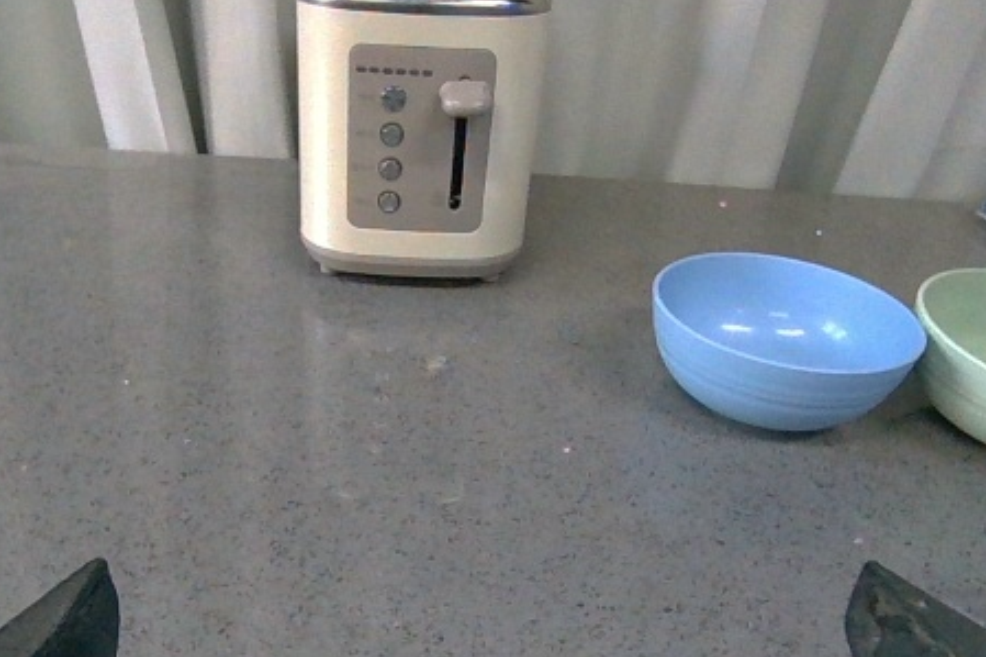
Estimate depth: the toaster. Use centimetres.
Answer:
48.5
